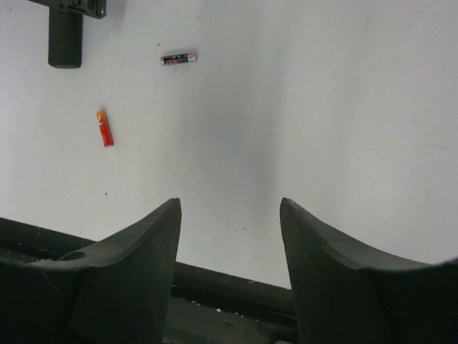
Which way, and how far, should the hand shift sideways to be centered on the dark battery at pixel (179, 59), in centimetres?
5.8 centimetres to the left, approximately.
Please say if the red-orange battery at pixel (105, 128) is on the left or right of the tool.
Left, as far as I can tell.
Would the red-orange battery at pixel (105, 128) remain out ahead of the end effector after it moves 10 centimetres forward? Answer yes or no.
Yes.
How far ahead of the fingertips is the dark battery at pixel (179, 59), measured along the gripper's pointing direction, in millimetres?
Approximately 214 millimetres.
